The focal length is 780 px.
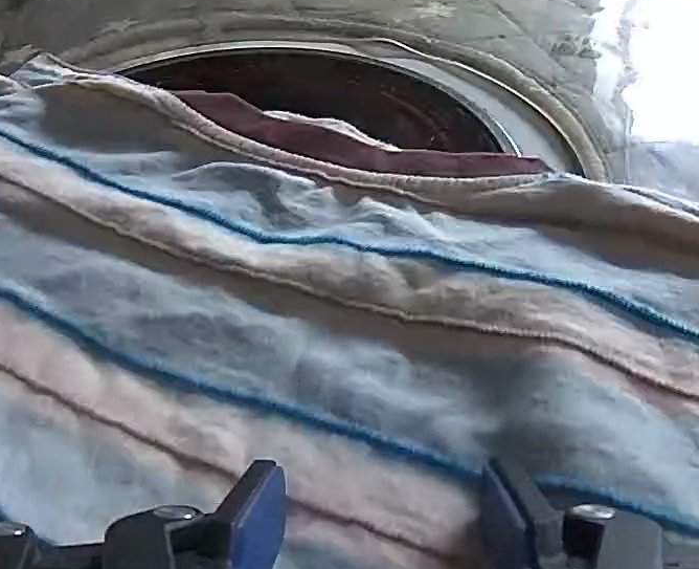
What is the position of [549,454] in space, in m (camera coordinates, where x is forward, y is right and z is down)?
(0.163, 0.044, 0.037)

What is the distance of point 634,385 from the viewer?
17.7cm

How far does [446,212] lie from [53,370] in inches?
5.33

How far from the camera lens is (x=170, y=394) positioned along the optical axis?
0.651 ft

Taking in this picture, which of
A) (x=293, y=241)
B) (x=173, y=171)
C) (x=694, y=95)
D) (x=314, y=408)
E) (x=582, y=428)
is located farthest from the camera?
(x=694, y=95)

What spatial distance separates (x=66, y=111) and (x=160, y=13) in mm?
150

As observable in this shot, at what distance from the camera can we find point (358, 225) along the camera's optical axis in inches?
9.79

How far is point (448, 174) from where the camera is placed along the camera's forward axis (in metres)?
0.272

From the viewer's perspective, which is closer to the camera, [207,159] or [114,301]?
[114,301]

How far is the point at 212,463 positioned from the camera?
17.8 centimetres

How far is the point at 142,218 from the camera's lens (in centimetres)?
25.3

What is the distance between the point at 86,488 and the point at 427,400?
8.5 centimetres

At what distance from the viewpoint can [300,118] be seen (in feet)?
1.019

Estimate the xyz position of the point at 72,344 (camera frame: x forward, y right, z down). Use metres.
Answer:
(0.214, -0.080, 0.017)

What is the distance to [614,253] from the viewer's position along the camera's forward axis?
0.225 meters

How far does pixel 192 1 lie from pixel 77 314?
282 mm

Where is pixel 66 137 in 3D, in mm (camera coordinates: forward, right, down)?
(295, -115, -59)

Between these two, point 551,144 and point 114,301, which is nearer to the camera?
point 114,301

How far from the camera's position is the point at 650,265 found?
0.719 ft

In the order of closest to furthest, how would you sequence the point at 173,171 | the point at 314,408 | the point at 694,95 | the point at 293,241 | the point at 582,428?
1. the point at 582,428
2. the point at 314,408
3. the point at 293,241
4. the point at 173,171
5. the point at 694,95

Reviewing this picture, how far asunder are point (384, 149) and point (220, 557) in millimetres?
218

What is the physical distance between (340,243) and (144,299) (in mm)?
62

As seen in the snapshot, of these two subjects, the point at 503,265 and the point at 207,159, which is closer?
the point at 503,265
